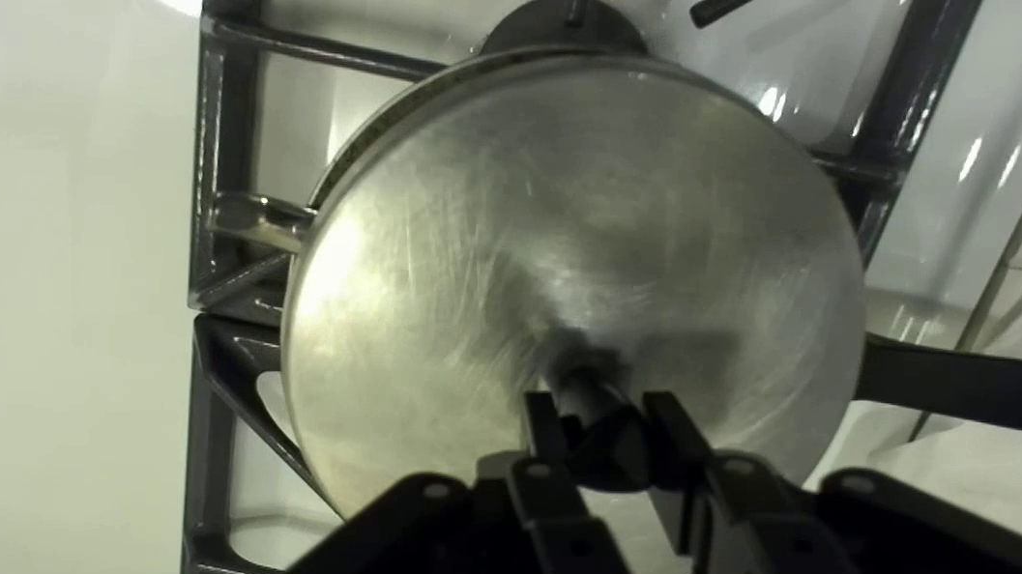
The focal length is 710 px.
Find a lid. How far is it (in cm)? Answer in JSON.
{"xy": [572, 261], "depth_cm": 17.1}
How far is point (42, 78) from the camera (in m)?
0.28
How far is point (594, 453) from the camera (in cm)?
15.3
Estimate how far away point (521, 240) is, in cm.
16.8
